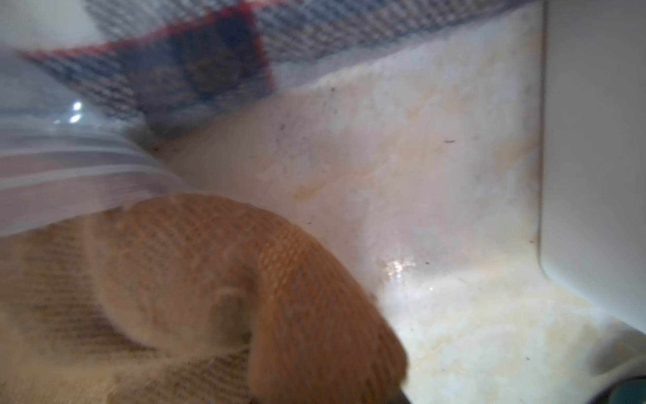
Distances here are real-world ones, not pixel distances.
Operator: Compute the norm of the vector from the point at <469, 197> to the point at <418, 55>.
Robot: Approximately 2.6 inches
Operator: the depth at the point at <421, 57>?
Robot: Approximately 3.9 inches
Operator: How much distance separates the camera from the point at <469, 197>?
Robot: Approximately 4.3 inches
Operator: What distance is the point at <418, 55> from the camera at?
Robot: Approximately 3.9 inches
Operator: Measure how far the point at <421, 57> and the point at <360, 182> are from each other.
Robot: Approximately 2.2 inches
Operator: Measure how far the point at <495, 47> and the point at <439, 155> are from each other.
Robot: Approximately 1.8 inches
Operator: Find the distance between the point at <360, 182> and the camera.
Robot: Approximately 4.3 inches
